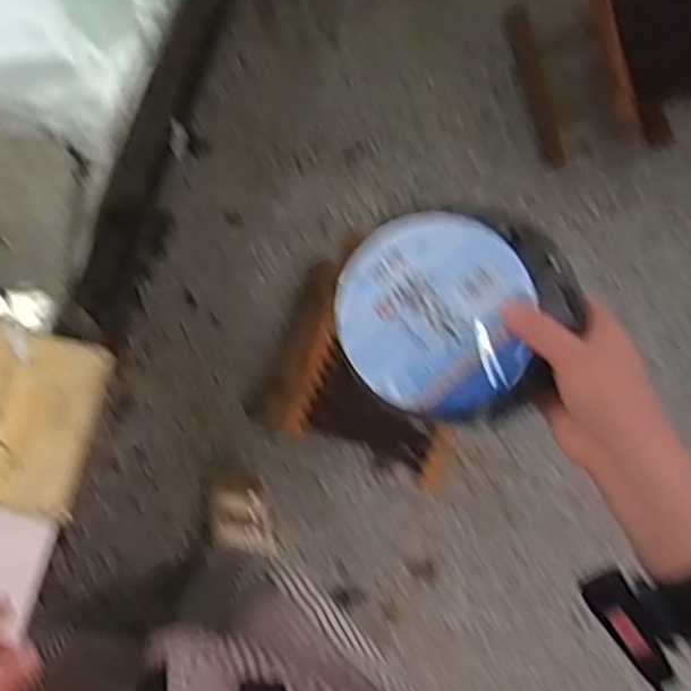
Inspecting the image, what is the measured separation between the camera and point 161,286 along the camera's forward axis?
4.531ft

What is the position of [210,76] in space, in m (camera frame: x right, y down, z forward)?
(-0.272, -0.538, 1.441)

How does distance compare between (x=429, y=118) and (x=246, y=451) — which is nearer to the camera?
(x=246, y=451)

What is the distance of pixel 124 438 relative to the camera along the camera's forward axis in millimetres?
1346

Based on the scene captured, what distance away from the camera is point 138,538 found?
4.380 feet

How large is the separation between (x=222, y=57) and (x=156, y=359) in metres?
0.620

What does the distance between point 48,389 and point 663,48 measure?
1315 mm

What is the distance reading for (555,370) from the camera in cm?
53.8

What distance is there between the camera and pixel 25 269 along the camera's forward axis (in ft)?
2.225

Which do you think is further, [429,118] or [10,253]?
[429,118]

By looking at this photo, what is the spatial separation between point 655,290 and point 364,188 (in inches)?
25.14

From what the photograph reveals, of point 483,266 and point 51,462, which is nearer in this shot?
point 483,266

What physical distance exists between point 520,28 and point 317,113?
0.470m

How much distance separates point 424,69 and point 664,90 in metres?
0.447

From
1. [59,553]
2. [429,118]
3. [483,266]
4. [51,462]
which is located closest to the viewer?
[483,266]

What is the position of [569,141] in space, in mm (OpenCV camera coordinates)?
(446, -427, 1628)

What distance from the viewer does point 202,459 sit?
1.386 m

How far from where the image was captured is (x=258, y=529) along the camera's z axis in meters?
1.329

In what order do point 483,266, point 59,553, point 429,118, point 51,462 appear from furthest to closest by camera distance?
point 429,118
point 59,553
point 51,462
point 483,266

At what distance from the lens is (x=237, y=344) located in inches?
55.63

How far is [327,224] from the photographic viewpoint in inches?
58.21

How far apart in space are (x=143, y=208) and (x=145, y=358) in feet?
0.928

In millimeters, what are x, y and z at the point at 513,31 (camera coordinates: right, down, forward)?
(342, -663, 1619)
